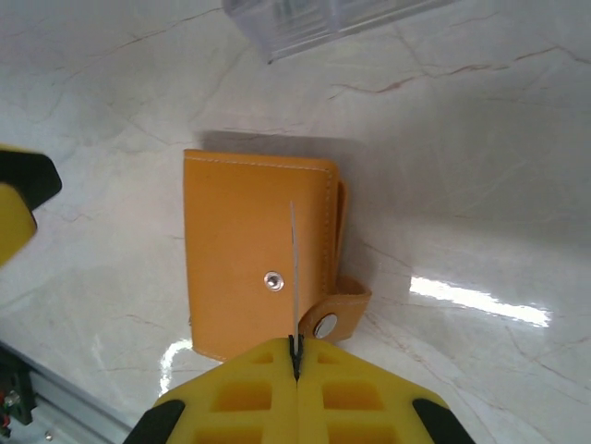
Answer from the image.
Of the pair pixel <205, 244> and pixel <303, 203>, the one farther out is pixel <205, 244>.
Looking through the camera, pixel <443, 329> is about 13.9 cm away.
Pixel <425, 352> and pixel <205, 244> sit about 10.5 cm from each other.
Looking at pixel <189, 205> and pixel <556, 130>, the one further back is pixel <189, 205>.
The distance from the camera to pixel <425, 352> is 14.6 cm.
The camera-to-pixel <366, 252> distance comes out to 14.6 cm.
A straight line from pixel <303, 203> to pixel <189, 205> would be 5.8 cm long.
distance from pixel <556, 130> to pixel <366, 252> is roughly 7.4 cm
